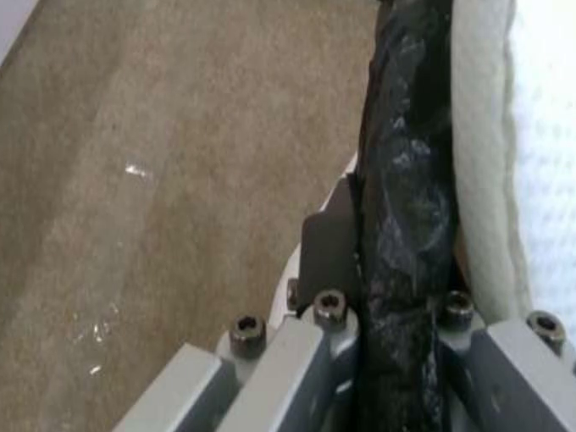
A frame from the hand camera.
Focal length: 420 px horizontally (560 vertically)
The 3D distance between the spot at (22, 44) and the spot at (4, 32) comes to 4 centimetres.
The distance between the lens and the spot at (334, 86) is 69 centimetres.
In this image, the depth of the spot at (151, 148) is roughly 60 centimetres.
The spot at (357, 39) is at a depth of 74 centimetres.
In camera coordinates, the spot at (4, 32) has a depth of 60 centimetres.
